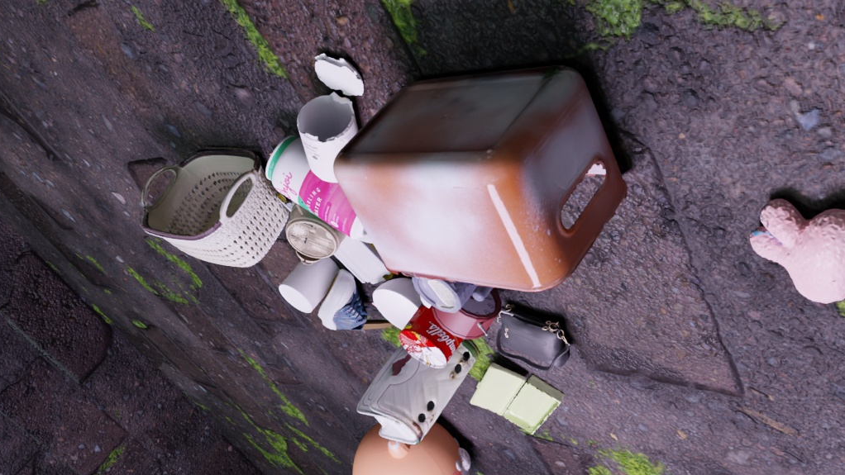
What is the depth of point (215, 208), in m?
1.20
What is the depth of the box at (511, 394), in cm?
133.4
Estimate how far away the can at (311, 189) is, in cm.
108.5
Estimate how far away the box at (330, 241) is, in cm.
123.6
